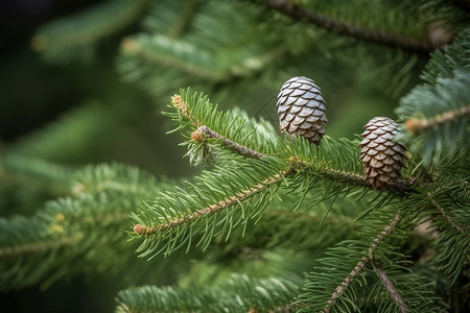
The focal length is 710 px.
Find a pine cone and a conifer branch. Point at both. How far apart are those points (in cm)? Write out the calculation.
Pine cone: at (381, 152), depth ≈ 48.2 cm
Conifer branch: at (211, 208), depth ≈ 48.9 cm
Gap across the image ≈ 12.3 cm
Depth gap = 48.9 - 48.2 = 0.7 cm
Distance = sqrt(gap across the image^2 + depth gap^2) = sqrt(12.3^2 + 0.7^2) = 12.3 cm
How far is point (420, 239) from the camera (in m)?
0.576
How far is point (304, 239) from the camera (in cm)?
60.5
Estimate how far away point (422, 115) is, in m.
0.411
